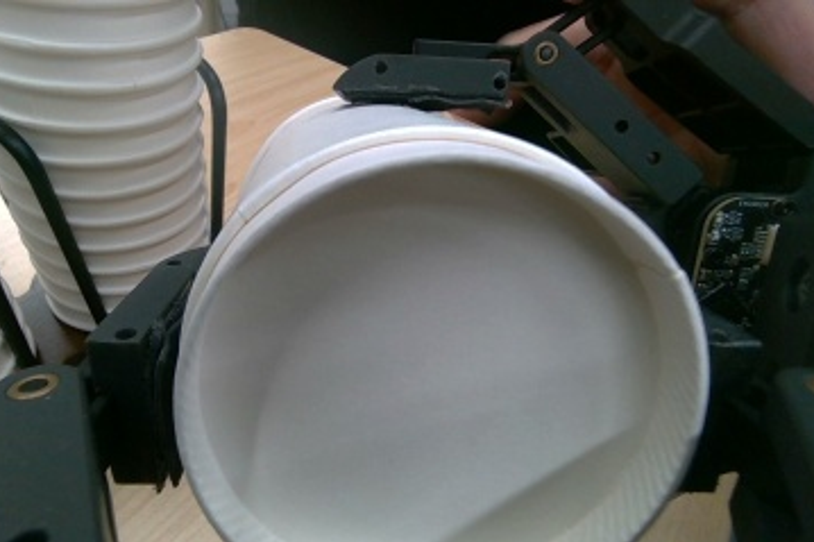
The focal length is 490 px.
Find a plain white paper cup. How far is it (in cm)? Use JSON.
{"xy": [441, 391], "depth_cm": 7.1}
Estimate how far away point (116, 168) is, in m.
0.19
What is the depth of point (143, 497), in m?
0.21
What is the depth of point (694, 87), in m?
0.11
